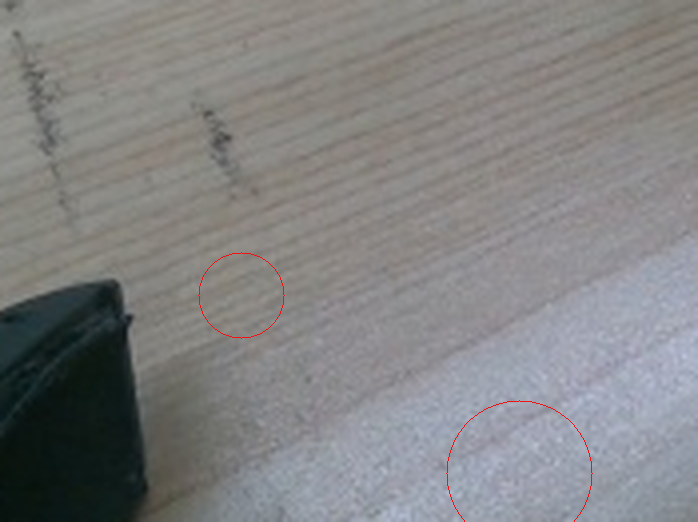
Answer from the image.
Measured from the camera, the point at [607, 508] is 4.1 in away.
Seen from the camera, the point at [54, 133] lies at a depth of 5.5 in.
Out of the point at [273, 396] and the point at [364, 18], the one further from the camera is the point at [364, 18].
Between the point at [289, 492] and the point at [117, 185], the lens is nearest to the point at [289, 492].
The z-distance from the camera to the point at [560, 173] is 5.0 in.
